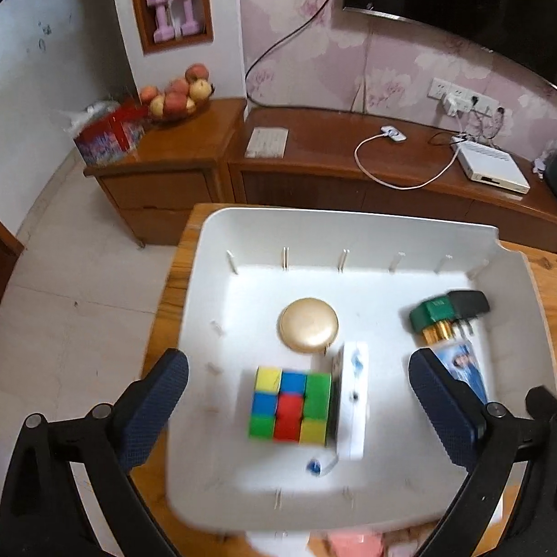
Vertical direction in the photo, the puzzle cube located at (291,404) to the white tray located at (341,228): up.
Considering only the image's vertical axis, the way the round gold lid located at (309,325) lies from the white tray located at (341,228) is down.
To get the white box located at (353,401) to the position of the white tray located at (341,228), move it in camera terms 0 centimeters left, 13 centimeters up and 6 centimeters forward.
